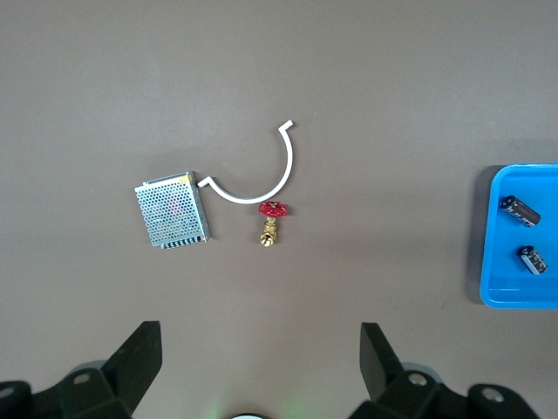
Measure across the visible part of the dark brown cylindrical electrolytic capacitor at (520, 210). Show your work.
True size: about 6.7 cm
Endpoints: (504, 199), (537, 223)
Size in pixels = sqrt((537 - 504)^2 + (223 - 199)^2) = 41 px
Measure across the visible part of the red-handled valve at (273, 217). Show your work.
True size: about 7.3 cm
Endpoints: (273, 202), (273, 243)
Size in pixels = 243 - 202 = 41 px
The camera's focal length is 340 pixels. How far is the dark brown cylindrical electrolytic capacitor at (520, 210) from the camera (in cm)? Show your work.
Distance = focal length * true size / size in pixels = 340 * 6.7 / 41 = 55.6 cm
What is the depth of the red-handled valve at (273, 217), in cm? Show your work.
Distance = focal length * true size / size in pixels = 340 * 7.3 / 41 = 60.5 cm
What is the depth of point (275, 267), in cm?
64.8
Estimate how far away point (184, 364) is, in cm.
69.3
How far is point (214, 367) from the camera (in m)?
0.693
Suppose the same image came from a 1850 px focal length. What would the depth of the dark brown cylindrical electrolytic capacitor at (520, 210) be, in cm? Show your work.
Distance = focal length * true size / size in pixels = 1850 * 6.7 / 41 = 302.3 cm
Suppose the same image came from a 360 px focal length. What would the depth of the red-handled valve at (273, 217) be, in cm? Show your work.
Distance = focal length * true size / size in pixels = 360 * 7.3 / 41 = 64.1 cm
